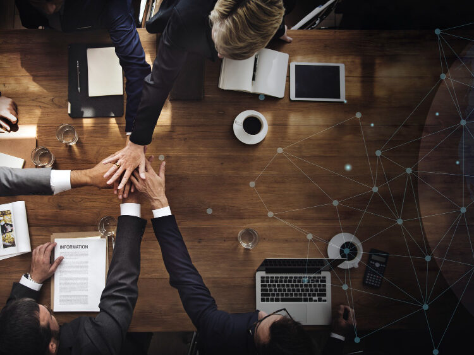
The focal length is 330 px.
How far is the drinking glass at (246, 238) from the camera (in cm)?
145.5
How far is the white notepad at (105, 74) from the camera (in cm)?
146.8
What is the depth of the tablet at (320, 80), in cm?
148.6
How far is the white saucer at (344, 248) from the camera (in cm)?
145.2
